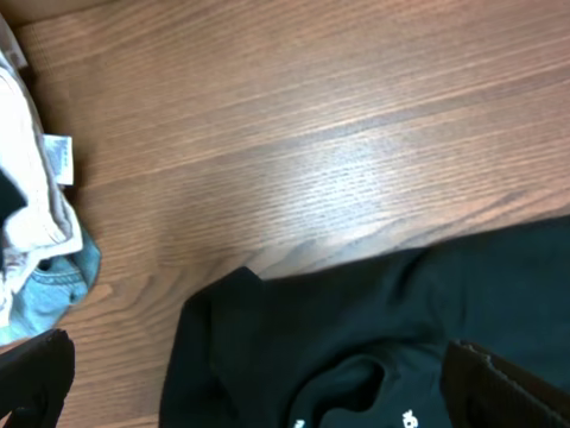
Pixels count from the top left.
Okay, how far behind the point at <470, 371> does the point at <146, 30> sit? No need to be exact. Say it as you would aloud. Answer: Ten inches.
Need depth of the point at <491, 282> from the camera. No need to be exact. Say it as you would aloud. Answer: Fourteen inches.
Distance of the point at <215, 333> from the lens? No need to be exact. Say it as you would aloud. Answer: Thirteen inches.
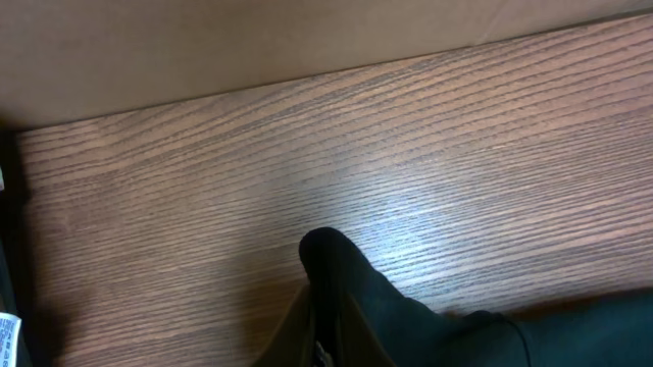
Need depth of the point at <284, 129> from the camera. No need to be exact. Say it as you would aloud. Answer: Ten inches.
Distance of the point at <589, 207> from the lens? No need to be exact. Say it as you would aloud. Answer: Nine inches.
